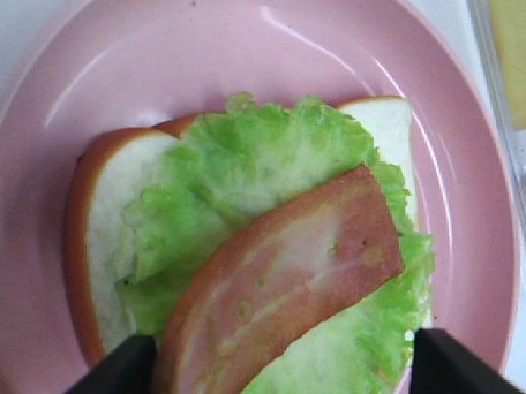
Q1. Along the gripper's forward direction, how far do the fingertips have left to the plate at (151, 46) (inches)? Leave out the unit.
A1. 3.4

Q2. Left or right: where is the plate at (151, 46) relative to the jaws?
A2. left

